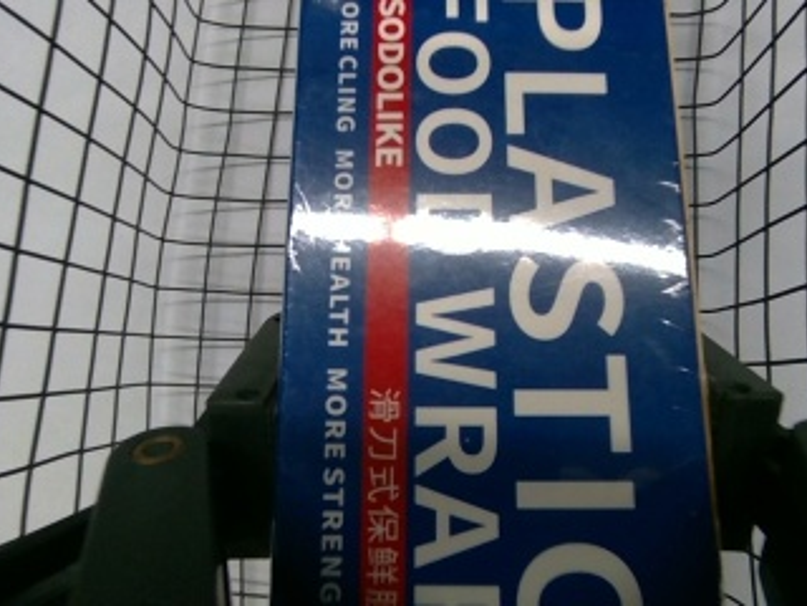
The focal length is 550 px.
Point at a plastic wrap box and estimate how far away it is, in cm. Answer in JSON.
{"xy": [482, 253], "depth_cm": 5.9}
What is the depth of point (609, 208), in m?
0.060
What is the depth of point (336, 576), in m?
0.054
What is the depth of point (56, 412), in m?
0.157
